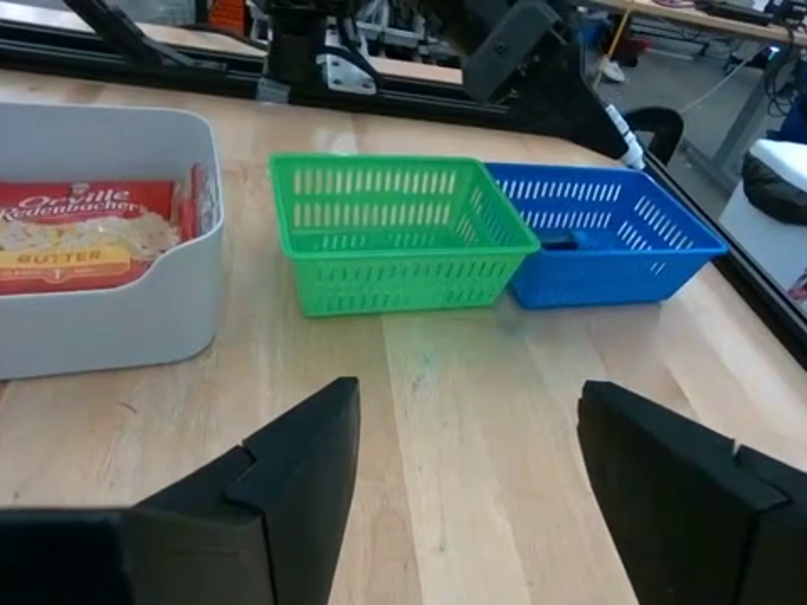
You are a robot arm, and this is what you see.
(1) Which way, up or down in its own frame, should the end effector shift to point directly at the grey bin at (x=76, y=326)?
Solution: down
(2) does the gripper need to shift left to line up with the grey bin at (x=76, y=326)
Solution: Yes.
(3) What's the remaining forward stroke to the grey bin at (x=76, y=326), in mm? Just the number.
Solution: 128
